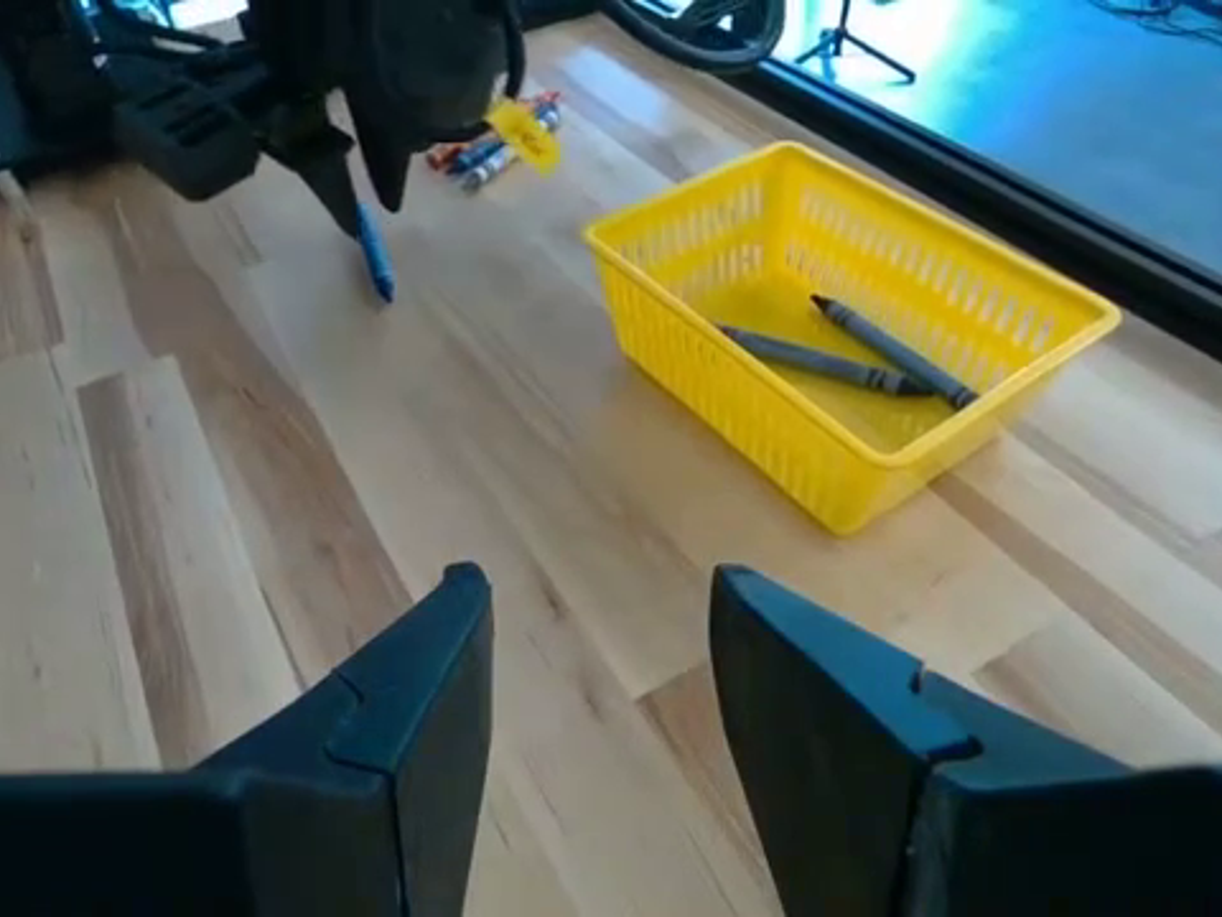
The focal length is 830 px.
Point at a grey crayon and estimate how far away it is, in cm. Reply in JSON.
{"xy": [922, 370], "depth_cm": 31.9}
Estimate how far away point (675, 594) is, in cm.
27.2
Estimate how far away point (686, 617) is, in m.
0.266
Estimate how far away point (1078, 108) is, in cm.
215.3
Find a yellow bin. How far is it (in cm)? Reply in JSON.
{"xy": [777, 230], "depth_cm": 36.3}
